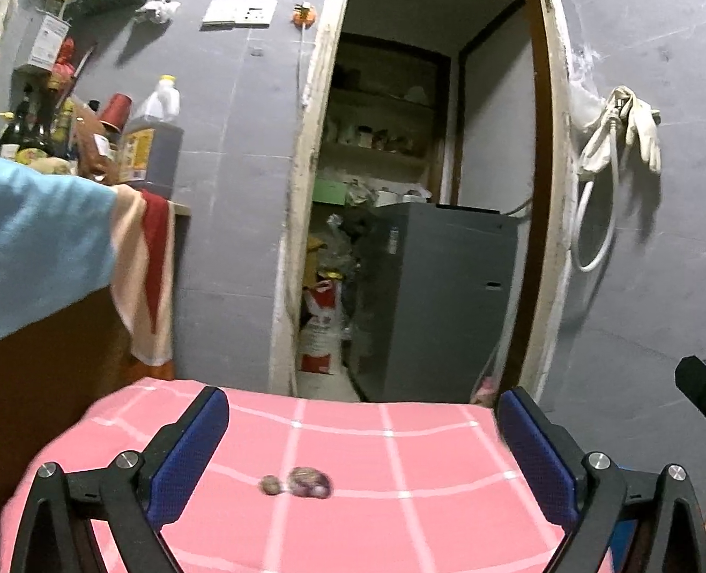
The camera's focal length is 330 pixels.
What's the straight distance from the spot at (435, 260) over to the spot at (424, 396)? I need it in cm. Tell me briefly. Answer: Best guess: 52 centimeters.
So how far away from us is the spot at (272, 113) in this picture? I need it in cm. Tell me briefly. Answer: 62 centimeters from the camera.
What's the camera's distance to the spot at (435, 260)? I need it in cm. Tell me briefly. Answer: 111 centimeters.
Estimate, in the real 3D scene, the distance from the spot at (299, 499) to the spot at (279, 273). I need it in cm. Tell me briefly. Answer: Roughly 51 centimeters.
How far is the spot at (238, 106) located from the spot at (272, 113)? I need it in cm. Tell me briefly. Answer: I'd say 8 centimeters.
